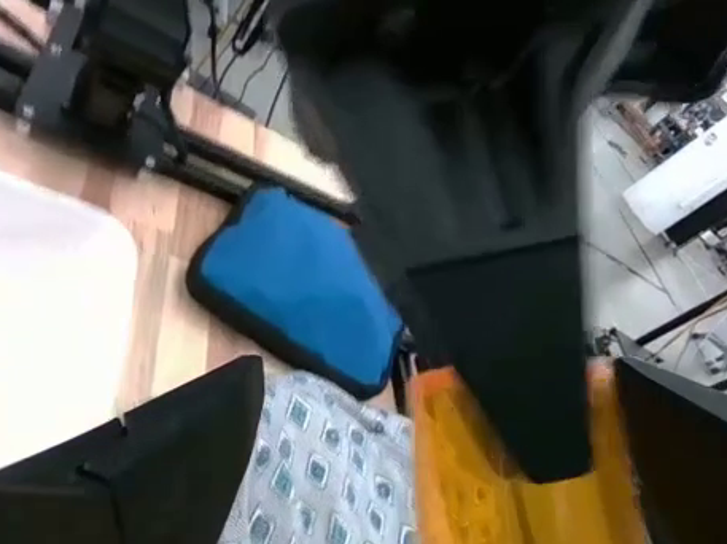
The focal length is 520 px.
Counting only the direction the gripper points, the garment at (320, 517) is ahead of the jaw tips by 163 millimeters.
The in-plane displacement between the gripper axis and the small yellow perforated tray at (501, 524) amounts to 7 millimeters right and 8 millimeters down.
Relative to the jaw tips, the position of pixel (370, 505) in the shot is lower.
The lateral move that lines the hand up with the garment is 55 millimeters left.
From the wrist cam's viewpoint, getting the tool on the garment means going down.
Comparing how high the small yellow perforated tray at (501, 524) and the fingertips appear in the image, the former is lower.
